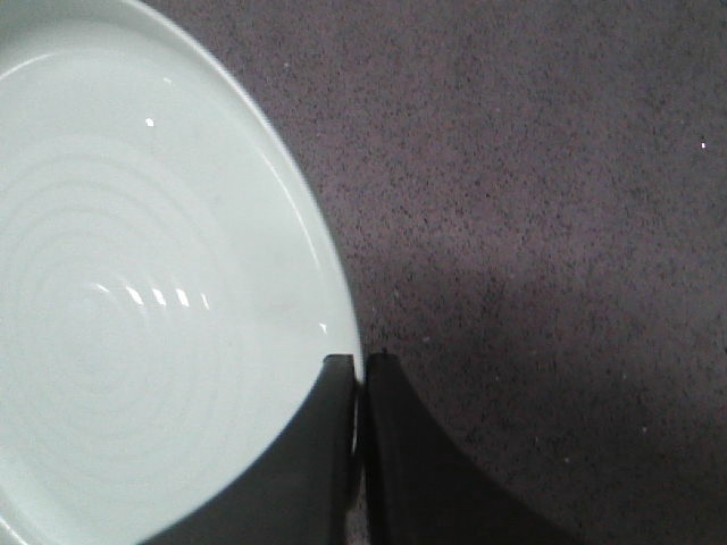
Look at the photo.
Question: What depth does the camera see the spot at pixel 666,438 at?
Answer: 31.3 cm

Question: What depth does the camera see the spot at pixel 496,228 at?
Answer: 39.4 cm

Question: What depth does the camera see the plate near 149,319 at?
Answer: 15.6 cm

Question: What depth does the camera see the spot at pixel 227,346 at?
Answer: 14.9 cm

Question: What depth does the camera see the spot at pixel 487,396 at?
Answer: 34.4 cm

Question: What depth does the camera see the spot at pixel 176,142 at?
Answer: 14.6 cm

